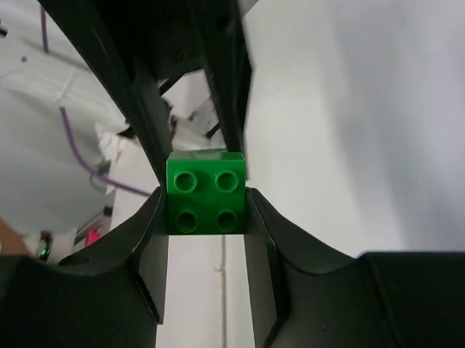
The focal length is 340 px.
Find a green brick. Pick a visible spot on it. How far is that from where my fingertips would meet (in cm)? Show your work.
Where the fingertips would meet: pixel (208, 195), depth ≈ 14.9 cm
Green brick: pixel (205, 180), depth ≈ 13.2 cm
Ahead = object depth - fingertip depth = 13.2 - 14.9 = -1.7 cm
Right of the fingertips ≈ -0.1 cm
Down from the fingertips ≈ -0.8 cm
Distance = √(ahead² + right² + down²) = √((-1.7)² + (-0.1)² + (-0.8)²) = 1.9 cm
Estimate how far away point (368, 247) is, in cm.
31.0
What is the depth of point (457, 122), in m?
0.279
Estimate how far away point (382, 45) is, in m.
0.367
